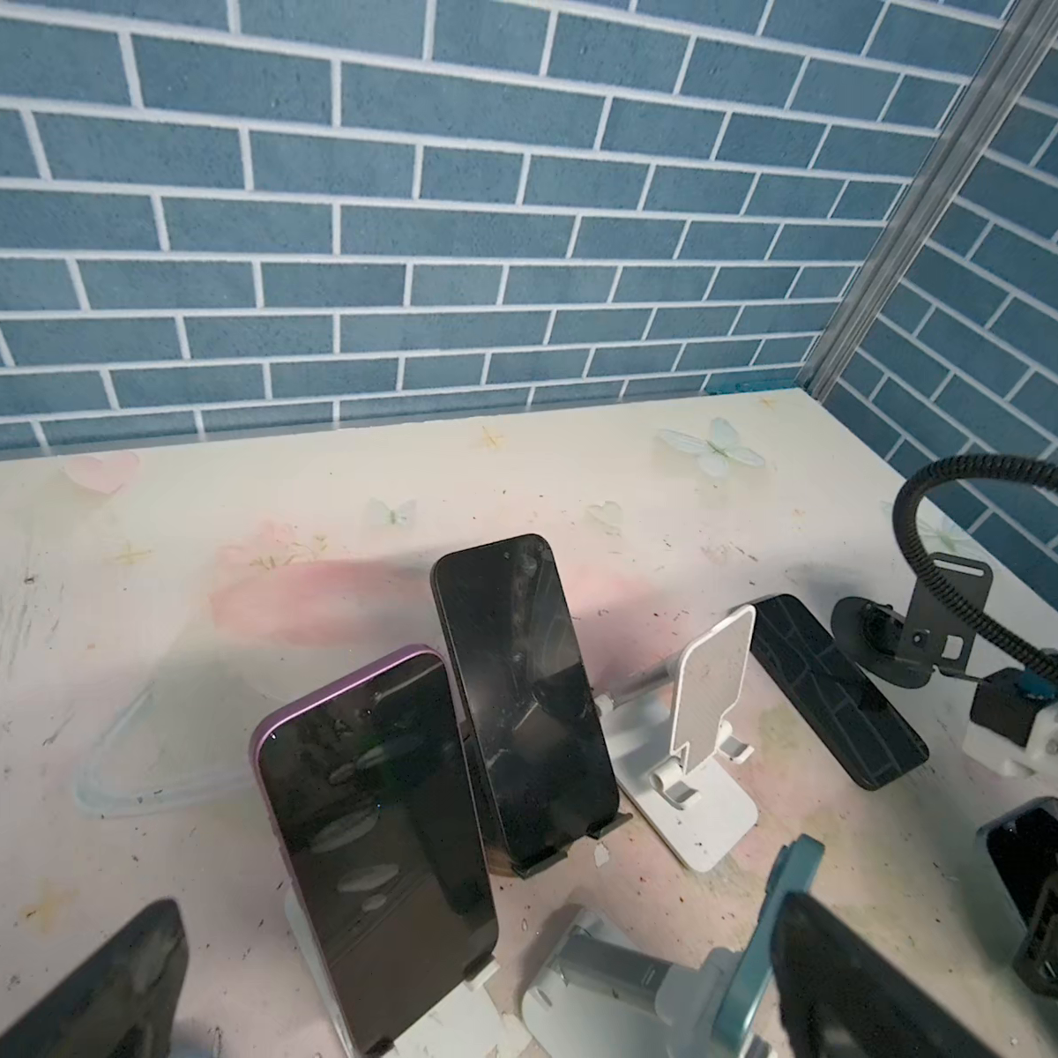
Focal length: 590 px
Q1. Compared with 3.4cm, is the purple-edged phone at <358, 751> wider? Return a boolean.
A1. True

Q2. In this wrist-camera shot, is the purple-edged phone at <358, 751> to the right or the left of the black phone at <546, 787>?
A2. Left

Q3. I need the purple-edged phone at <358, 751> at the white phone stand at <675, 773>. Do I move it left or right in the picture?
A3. Right

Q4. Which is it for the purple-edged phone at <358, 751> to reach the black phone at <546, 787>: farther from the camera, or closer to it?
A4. Farther

